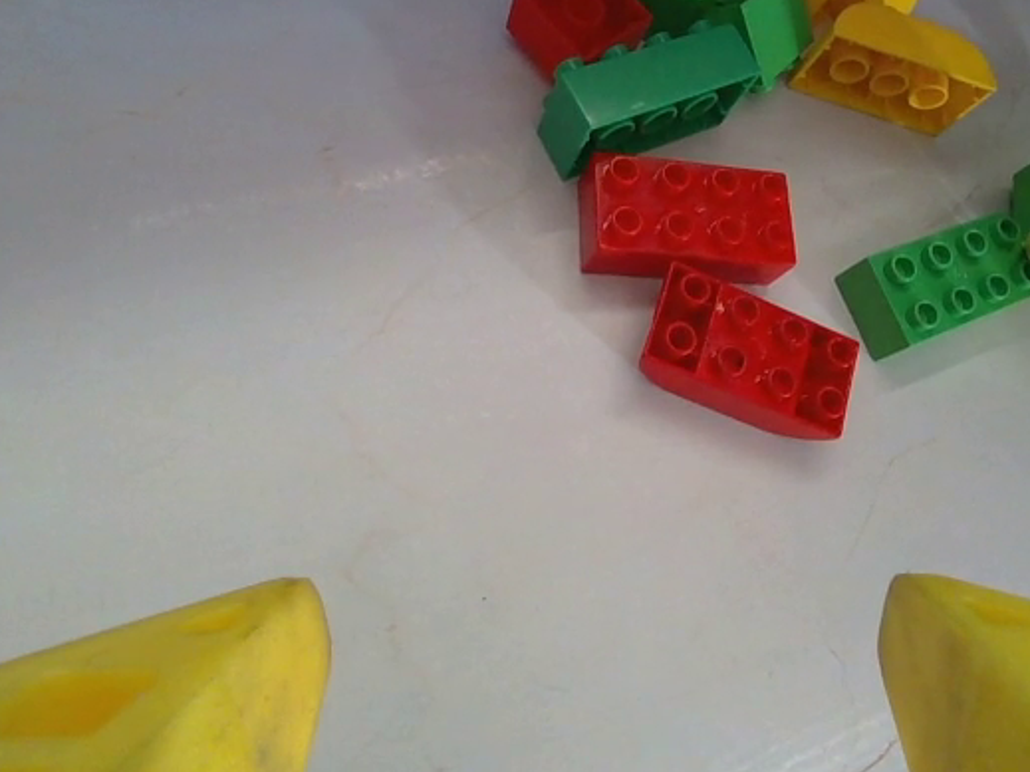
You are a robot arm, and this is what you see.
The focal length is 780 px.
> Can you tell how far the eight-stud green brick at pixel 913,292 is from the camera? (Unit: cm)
24.6 centimeters
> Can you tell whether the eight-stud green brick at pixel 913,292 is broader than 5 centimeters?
No
